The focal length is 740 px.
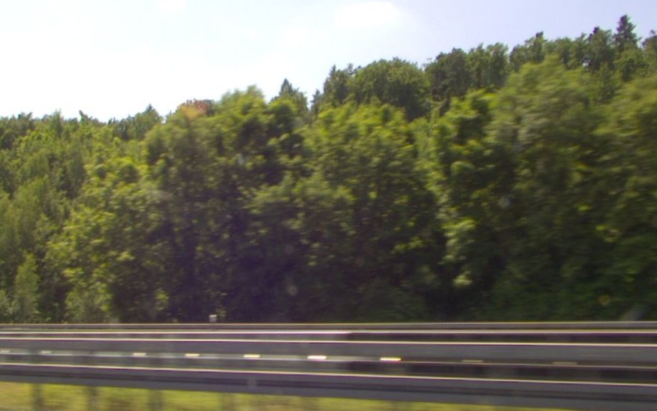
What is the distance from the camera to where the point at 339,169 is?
39191mm

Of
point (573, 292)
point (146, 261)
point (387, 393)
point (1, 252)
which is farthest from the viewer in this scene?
point (1, 252)

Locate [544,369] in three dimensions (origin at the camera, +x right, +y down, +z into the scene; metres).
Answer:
(3.10, 2.28, 10.95)

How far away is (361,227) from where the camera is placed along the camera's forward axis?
43734 mm

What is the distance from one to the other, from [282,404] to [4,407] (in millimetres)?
5105

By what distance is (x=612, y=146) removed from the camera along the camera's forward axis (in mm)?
37812

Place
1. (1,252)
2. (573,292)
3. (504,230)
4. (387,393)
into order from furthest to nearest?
(1,252)
(504,230)
(573,292)
(387,393)

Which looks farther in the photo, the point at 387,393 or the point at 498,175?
the point at 498,175

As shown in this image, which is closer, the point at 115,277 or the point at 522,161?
the point at 115,277

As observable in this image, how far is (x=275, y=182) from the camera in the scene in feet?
129

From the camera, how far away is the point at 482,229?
44188 millimetres

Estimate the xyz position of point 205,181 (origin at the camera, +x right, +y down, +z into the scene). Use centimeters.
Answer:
(-761, -145, 4544)

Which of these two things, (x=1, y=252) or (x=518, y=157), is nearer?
(x=518, y=157)

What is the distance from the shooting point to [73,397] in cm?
1272

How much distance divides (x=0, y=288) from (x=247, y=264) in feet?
130

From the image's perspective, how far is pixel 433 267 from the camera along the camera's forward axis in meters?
42.1

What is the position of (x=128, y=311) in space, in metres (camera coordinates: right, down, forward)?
(-11.86, 5.94, 42.42)

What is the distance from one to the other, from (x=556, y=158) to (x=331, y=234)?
1197 cm

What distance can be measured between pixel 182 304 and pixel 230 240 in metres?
10.7

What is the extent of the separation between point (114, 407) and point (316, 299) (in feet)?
94.6

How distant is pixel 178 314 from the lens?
47248 mm

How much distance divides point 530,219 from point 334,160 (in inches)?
398

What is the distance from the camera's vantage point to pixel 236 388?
1029 cm
